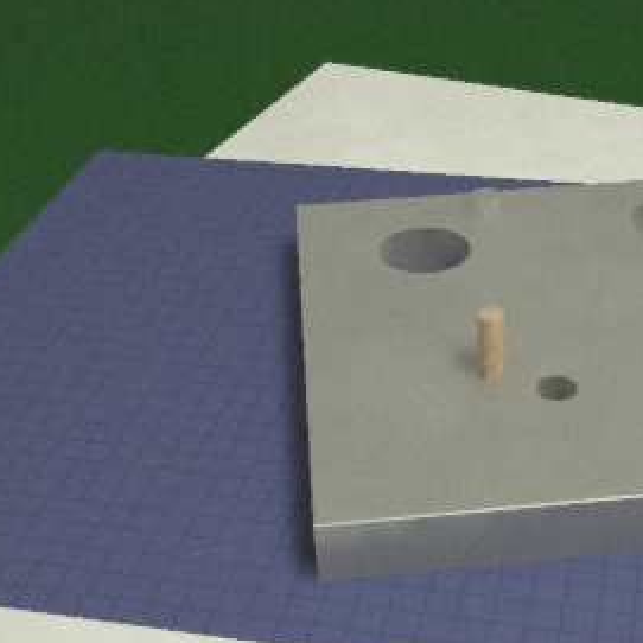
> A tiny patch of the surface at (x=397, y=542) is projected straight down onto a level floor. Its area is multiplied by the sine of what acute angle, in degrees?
0
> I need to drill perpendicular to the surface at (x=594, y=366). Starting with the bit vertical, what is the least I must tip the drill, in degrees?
0
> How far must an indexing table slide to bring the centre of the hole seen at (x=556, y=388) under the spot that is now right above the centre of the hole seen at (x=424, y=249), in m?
0.111
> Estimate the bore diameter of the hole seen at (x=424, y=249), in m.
0.039
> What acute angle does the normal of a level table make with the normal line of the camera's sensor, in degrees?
58
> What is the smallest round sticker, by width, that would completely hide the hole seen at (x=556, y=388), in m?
0.015
